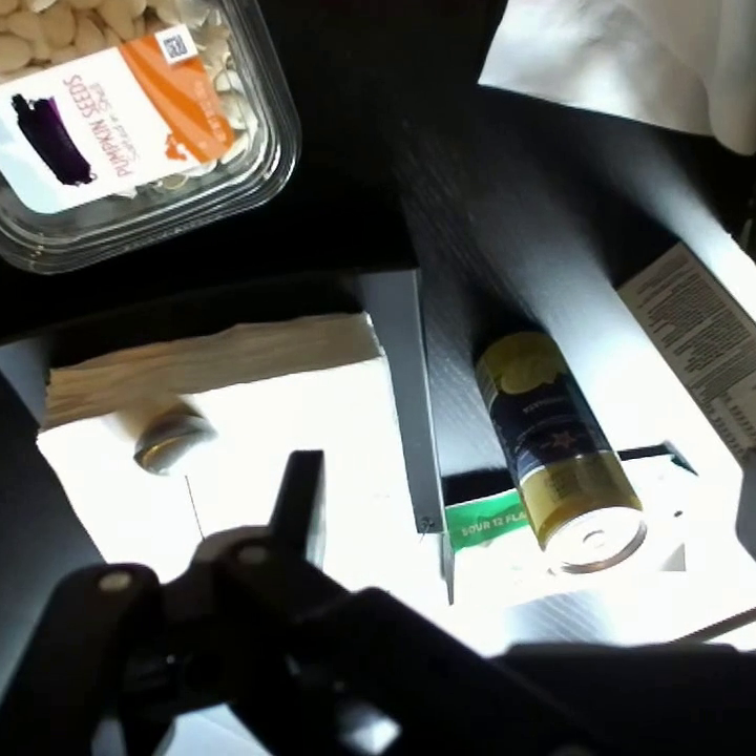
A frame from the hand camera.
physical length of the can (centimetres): 14.6
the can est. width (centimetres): 5.2
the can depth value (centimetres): 41.1
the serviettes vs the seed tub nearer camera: seed tub
